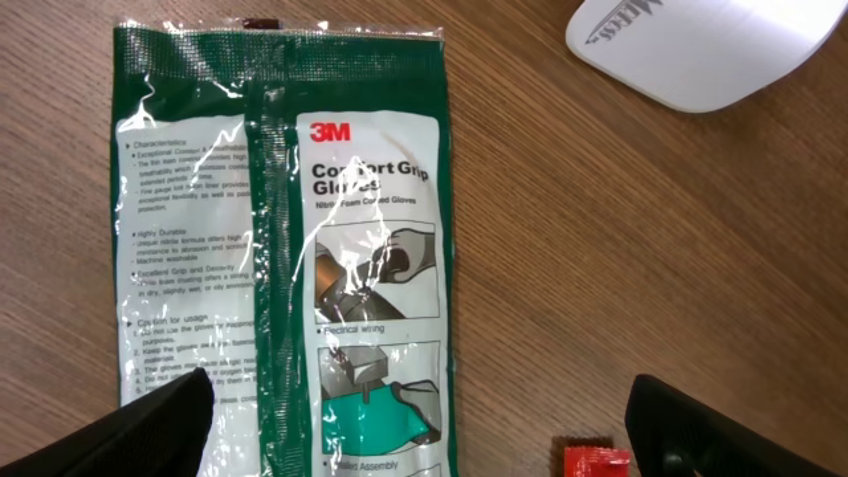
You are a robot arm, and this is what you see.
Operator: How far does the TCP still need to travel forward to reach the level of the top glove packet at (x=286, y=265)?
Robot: 78 mm
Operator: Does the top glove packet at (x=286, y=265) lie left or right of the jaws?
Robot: left
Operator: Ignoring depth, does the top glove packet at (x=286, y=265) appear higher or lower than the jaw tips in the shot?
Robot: higher
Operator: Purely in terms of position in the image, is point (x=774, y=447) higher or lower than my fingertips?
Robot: lower
